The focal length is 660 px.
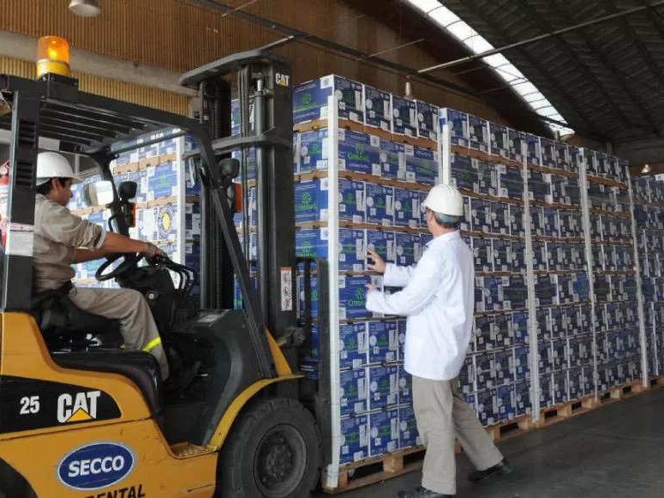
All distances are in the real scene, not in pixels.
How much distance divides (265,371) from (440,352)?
1268 mm

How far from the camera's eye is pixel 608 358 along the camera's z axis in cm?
846

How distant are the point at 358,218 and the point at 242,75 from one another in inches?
53.2

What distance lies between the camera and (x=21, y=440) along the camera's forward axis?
2844mm

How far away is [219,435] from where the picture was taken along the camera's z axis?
3719 millimetres

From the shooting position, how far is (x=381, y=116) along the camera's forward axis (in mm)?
5323

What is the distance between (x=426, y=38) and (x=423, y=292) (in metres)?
15.8

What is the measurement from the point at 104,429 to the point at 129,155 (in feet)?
11.5

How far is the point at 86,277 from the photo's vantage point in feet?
21.7

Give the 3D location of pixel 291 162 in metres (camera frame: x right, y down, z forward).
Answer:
(-0.28, -0.61, 4.61)

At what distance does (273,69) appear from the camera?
14.9ft

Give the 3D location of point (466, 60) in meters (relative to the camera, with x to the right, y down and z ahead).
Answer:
(3.18, -4.46, 15.77)

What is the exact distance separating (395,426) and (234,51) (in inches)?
428

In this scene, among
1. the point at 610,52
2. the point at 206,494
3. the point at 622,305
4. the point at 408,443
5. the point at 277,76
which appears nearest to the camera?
the point at 206,494

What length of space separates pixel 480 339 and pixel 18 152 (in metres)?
4.50

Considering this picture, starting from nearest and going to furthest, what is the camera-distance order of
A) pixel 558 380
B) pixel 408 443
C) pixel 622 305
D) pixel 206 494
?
pixel 206 494 → pixel 408 443 → pixel 558 380 → pixel 622 305

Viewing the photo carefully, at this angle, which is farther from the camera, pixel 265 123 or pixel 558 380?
pixel 558 380

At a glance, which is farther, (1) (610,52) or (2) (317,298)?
(1) (610,52)

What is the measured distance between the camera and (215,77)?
4.69 meters

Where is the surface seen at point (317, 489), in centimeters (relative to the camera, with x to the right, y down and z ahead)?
(-11, 177, 485)

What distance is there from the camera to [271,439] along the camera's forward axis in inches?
159

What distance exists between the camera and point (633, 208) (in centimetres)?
958

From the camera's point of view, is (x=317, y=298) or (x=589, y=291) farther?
(x=589, y=291)
